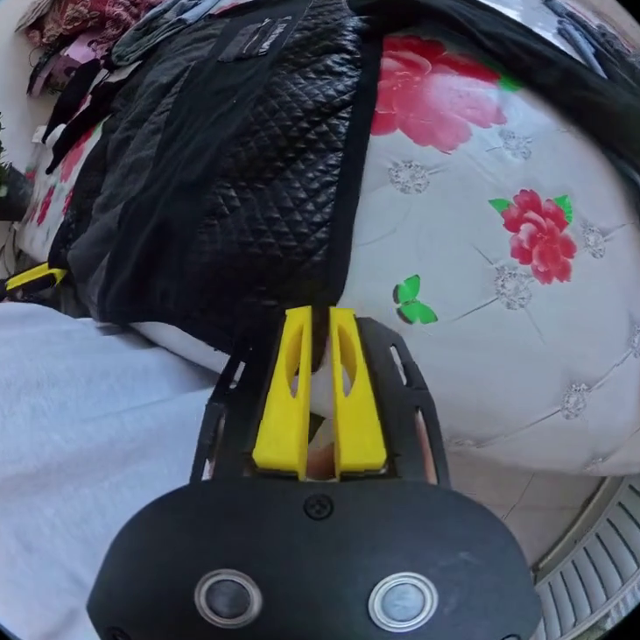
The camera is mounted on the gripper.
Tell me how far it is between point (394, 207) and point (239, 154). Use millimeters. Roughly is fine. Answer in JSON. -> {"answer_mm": 147}
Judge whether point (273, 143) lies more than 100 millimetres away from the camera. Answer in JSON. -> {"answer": true}
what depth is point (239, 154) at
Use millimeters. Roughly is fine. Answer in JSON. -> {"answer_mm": 190}
